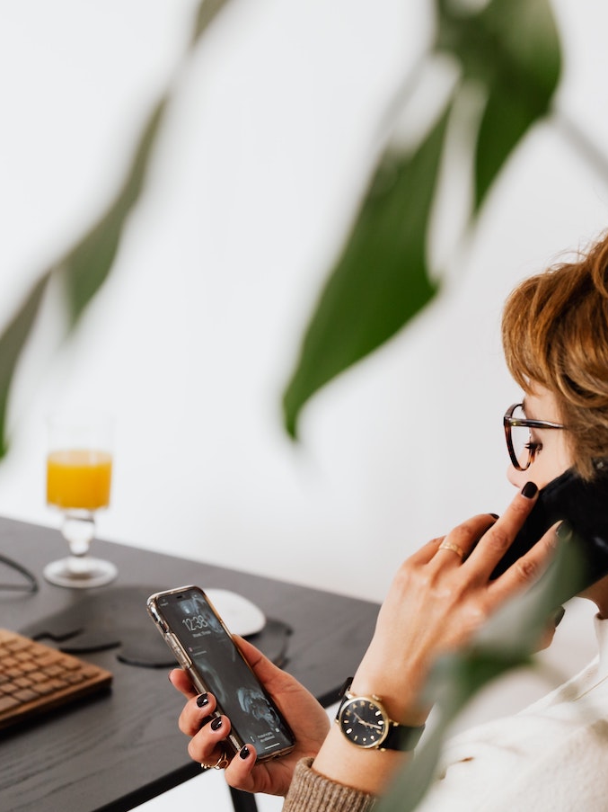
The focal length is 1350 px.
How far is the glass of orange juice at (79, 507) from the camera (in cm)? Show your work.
Endpoints: (80, 409), (80, 588)
Physical size ≈ 21.8 cm
Size in pixels = 588 - 409 = 179 px
Distance from the camera = focal length · physical size / size in pixels = 1350 · 21.8 / 179 = 164.4 cm
